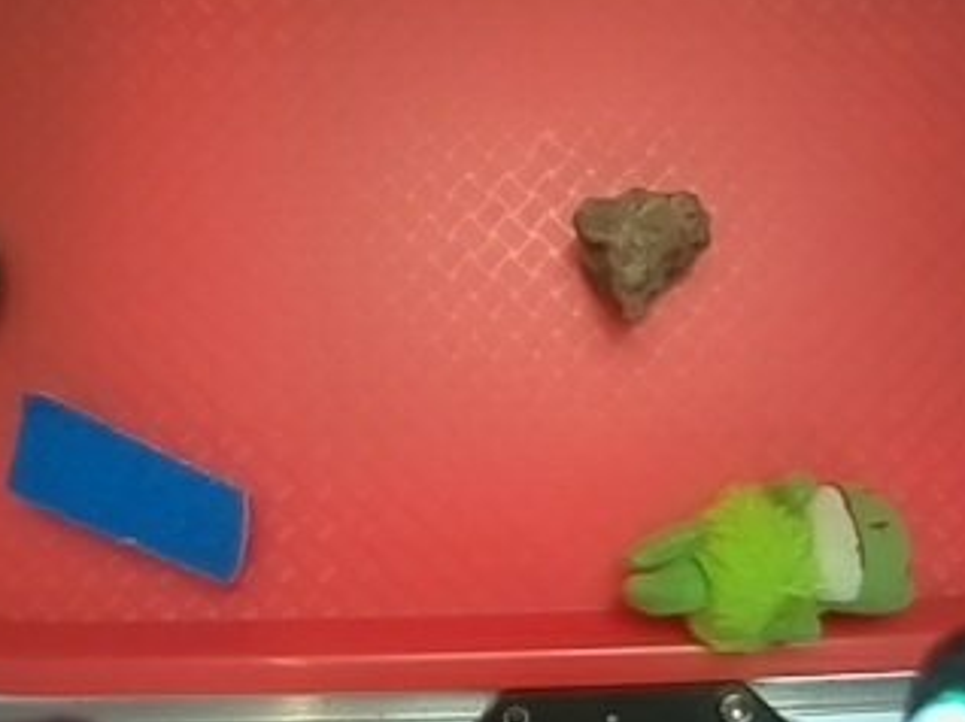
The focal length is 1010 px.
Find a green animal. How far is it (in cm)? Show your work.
Location: (790, 550)
Edges: (627, 585), (909, 543)
Apparent span = √((909 - 627)² + (585 - 543)²) = 285 px
Physical span ≈ 7.5 cm
Depth = focal length × physical span / apparent span = 1010 × 7.5 / 285 = 26.6 cm
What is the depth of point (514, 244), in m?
0.289
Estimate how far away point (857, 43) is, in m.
0.297
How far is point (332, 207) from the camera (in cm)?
28.8
